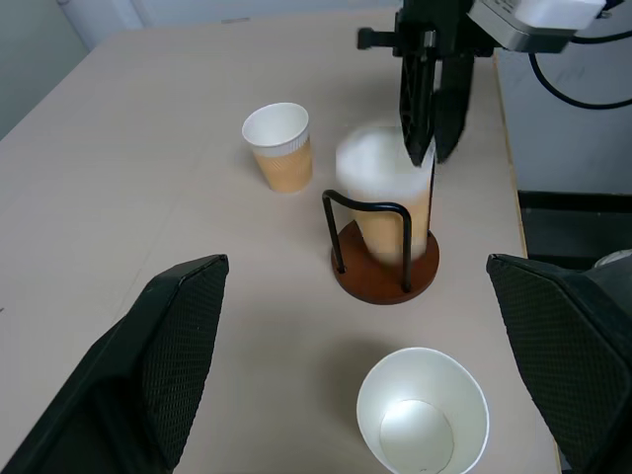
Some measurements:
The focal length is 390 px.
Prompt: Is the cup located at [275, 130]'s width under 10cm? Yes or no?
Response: yes

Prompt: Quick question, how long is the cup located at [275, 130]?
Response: I'd put the cup located at [275, 130] at 9.7cm.

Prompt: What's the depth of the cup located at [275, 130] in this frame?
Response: Its depth is about 43.0cm.

